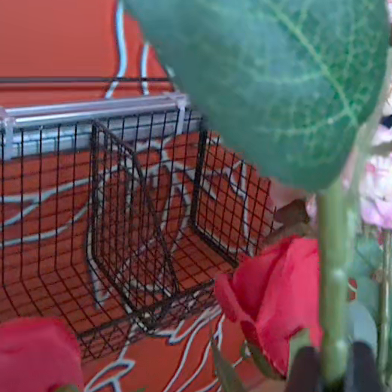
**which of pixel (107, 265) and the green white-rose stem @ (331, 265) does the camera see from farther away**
Pixel (107, 265).

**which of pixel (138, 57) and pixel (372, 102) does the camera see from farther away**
Pixel (138, 57).

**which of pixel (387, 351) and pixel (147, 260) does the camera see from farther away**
Pixel (147, 260).

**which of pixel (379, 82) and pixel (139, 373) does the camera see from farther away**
Pixel (139, 373).

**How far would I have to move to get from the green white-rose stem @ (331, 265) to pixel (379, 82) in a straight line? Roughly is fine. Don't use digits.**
Three centimetres.

